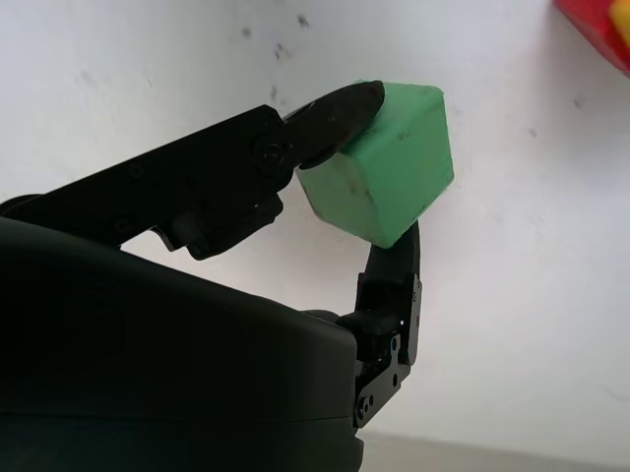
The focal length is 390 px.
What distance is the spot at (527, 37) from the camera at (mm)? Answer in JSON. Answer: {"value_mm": 195}
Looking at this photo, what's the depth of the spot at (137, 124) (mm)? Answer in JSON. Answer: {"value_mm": 245}
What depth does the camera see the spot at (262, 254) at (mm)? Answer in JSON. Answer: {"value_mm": 324}
